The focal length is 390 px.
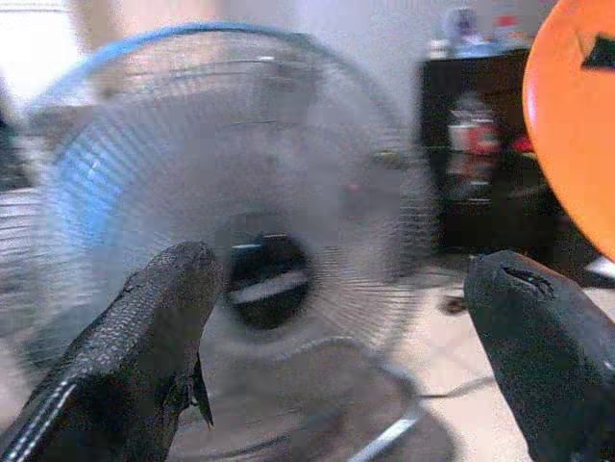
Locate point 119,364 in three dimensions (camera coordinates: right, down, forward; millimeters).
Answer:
(-28, 20, 57)

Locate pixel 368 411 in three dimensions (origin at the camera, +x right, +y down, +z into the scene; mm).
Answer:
(80, 255, 552)

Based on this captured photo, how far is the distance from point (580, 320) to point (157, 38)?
32.3 cm

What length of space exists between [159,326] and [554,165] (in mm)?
229

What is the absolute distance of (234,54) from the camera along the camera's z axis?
0.322m

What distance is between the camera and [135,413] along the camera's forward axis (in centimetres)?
6.1

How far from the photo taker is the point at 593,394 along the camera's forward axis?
60 millimetres

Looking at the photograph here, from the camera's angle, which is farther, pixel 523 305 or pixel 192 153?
pixel 192 153

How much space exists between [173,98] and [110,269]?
0.139 meters

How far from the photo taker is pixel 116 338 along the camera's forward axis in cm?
6.1

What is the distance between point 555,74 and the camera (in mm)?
218

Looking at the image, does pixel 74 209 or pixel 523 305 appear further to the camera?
pixel 74 209

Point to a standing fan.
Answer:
(239,221)

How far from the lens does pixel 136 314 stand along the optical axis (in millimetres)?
66

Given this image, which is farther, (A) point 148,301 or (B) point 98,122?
(B) point 98,122

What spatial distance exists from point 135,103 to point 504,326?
0.978 ft

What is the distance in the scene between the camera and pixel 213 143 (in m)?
0.323

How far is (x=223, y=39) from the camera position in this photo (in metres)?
0.314
